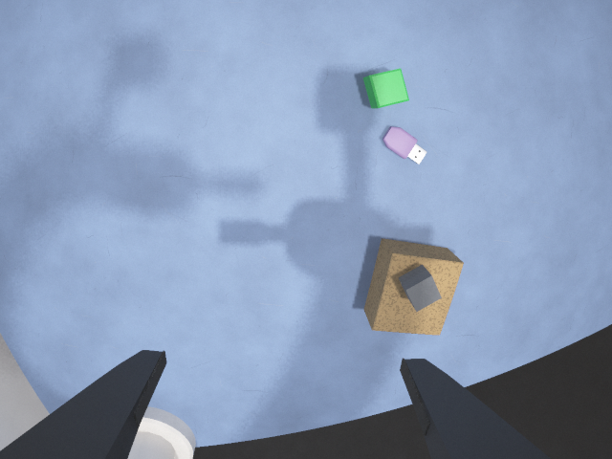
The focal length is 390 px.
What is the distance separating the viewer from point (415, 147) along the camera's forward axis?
0.934ft

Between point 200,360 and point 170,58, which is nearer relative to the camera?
point 170,58

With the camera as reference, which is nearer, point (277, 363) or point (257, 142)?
point (257, 142)

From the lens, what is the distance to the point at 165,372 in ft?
1.12

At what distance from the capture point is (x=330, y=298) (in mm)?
325

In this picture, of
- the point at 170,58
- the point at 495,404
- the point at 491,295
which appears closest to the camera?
the point at 170,58

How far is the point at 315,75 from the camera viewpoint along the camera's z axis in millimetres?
271

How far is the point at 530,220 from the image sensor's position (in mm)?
315

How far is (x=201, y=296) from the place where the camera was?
318mm

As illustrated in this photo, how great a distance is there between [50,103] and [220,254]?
0.634 ft

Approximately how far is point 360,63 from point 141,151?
7.09 inches

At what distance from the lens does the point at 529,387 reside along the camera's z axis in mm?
607

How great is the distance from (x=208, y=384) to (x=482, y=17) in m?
0.41

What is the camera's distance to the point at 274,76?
270mm

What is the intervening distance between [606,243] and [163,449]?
0.50 m

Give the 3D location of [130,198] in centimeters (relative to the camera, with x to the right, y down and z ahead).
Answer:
(-14.0, -2.5, 29.0)

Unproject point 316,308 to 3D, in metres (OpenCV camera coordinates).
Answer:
(0.009, 0.067, 0.327)
